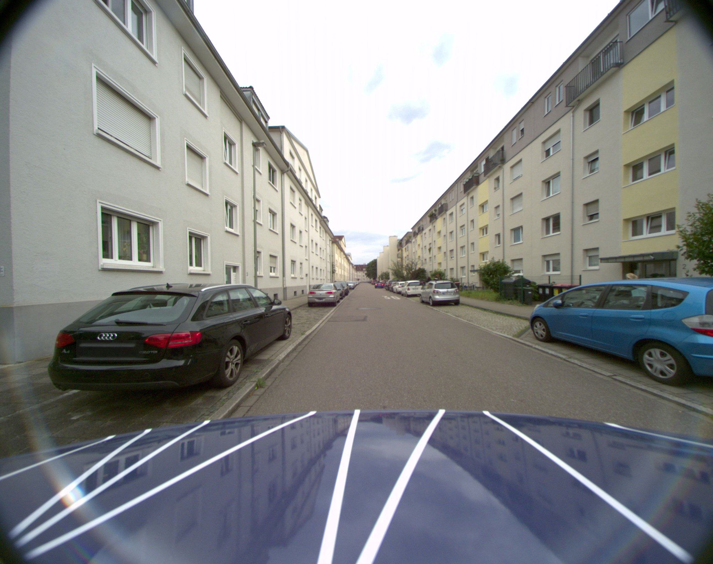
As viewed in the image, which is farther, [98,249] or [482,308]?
[482,308]

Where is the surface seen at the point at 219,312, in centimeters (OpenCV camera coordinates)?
(-206, 41, 373)

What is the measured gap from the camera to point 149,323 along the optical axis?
346cm

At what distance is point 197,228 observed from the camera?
365 inches

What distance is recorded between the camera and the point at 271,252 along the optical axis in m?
16.5

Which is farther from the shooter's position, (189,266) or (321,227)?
(321,227)

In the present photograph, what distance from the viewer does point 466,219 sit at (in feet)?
105

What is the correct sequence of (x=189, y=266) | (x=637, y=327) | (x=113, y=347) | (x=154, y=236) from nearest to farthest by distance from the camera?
(x=113, y=347) < (x=637, y=327) < (x=154, y=236) < (x=189, y=266)

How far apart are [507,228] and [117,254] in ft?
85.9

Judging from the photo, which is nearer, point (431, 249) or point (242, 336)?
point (242, 336)

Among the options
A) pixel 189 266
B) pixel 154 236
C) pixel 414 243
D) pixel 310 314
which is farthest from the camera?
pixel 414 243

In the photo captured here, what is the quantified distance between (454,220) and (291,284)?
2657cm

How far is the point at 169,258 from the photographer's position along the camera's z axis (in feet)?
26.0

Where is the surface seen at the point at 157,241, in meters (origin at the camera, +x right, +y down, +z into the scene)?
(-6.00, -1.30, 7.48)

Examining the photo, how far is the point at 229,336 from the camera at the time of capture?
3575 mm

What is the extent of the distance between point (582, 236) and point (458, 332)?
1307 centimetres

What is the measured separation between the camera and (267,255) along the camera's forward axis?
1597 cm

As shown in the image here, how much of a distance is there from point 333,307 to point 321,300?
1.04 meters

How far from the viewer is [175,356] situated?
9.07 feet

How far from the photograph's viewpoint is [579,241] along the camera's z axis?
15.3 metres

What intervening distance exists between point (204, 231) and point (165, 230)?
5.81ft

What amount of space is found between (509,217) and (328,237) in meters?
29.5

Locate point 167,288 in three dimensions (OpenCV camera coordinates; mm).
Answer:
(-5955, 126, 7824)
